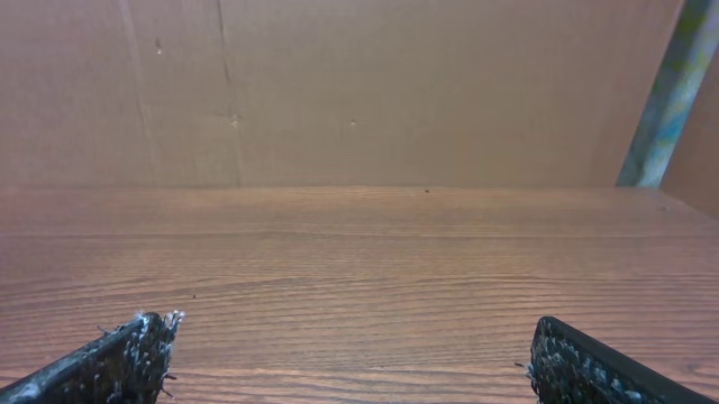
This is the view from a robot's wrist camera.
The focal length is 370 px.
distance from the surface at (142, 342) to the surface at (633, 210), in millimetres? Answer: 669
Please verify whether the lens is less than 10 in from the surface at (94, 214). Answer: no
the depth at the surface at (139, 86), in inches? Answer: 22
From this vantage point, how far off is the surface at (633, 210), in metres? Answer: 0.55
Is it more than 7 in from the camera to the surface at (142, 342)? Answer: no
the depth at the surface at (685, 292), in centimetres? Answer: 38
